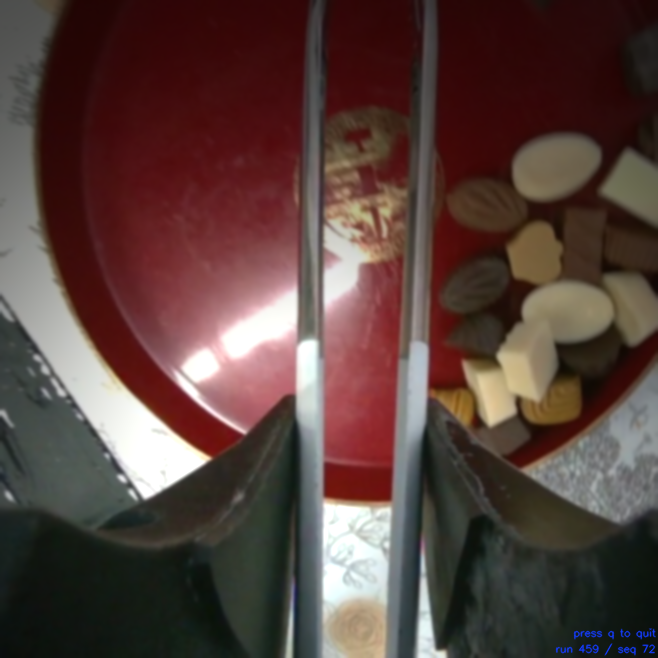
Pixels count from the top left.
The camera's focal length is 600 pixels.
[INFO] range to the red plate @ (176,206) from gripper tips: 185mm
